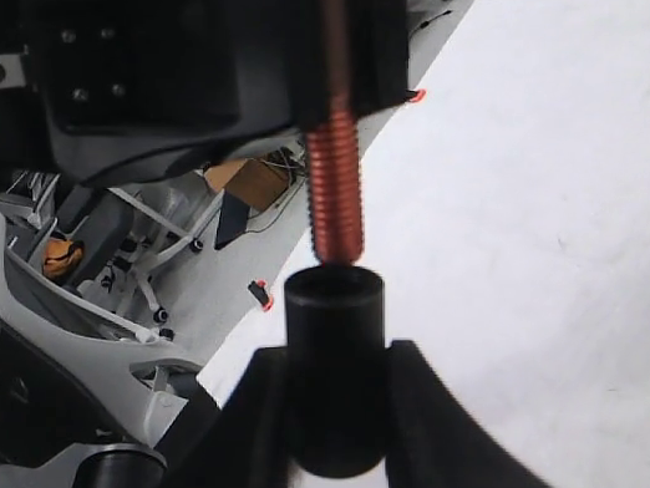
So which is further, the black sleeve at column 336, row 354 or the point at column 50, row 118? The point at column 50, row 118
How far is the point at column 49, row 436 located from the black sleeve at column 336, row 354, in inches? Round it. 52 in
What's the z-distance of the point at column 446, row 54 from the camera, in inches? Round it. 29 in
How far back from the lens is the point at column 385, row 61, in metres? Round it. 0.10 m
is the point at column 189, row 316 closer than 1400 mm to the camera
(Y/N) N
